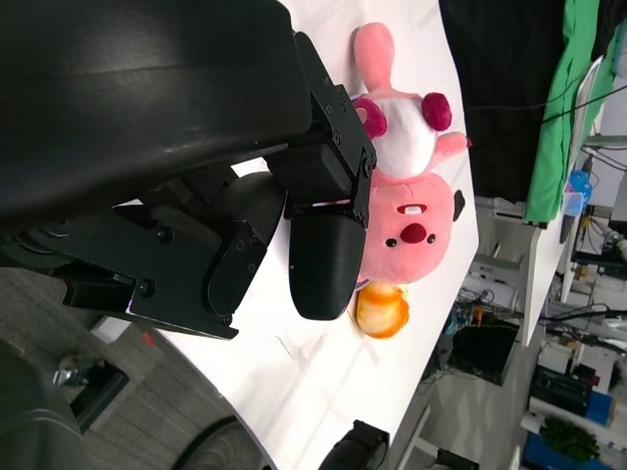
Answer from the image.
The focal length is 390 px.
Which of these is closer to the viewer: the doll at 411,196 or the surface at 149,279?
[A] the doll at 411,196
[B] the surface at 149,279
[B] the surface at 149,279
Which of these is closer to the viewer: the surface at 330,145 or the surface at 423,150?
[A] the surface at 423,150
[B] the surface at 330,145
[B] the surface at 330,145
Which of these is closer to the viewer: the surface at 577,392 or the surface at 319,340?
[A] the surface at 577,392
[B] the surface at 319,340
[B] the surface at 319,340
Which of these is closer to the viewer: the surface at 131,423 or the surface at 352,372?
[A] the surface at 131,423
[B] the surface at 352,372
[B] the surface at 352,372
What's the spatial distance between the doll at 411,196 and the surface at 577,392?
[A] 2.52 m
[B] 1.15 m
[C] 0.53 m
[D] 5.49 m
[D] 5.49 m
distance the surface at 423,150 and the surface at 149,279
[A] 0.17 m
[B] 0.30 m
[B] 0.30 m
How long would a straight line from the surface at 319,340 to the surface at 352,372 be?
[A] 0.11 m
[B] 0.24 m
[A] 0.11 m
